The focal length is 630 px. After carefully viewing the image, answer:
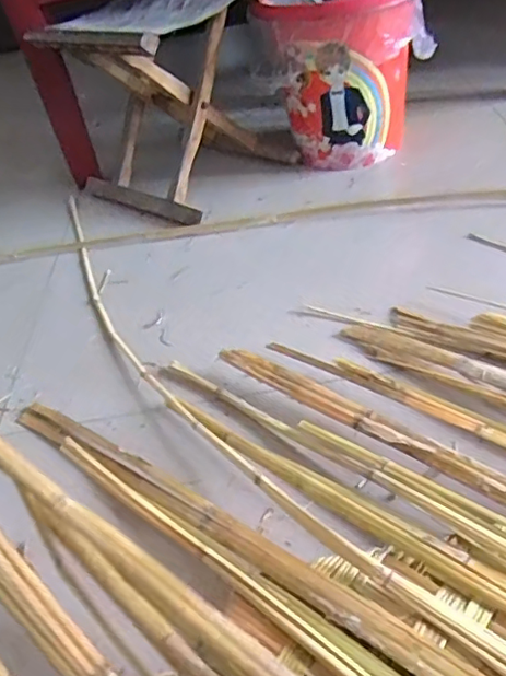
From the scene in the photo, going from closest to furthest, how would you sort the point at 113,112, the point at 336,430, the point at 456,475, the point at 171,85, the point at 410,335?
the point at 456,475 < the point at 336,430 < the point at 410,335 < the point at 171,85 < the point at 113,112

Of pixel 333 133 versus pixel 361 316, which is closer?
pixel 361 316

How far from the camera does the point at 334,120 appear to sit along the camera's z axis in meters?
1.070

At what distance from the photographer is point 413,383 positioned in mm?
679

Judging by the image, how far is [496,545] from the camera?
0.501 metres

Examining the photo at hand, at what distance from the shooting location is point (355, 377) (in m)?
0.688

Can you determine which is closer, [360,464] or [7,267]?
[360,464]

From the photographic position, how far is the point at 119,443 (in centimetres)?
72.5

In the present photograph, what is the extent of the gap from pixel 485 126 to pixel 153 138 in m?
0.678

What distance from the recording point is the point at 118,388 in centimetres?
78.9

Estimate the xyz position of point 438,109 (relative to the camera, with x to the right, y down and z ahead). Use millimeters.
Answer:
(357, -436, 1216)

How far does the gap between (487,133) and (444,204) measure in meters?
0.341

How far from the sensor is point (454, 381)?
2.192ft

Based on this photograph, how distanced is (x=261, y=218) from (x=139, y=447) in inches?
18.21

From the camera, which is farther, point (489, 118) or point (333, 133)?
point (489, 118)

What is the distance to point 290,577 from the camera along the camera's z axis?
0.513 m

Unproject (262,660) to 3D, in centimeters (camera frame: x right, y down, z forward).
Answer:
(0.7, 21.5, 41.4)

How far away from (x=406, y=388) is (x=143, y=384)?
0.318m

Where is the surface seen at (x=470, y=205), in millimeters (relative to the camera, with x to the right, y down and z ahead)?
(331, -201, 957)

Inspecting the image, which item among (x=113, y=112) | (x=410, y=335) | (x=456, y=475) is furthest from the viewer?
(x=113, y=112)

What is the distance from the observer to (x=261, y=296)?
880 millimetres

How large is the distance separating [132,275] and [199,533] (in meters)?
0.509

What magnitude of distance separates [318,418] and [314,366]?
3.14 inches
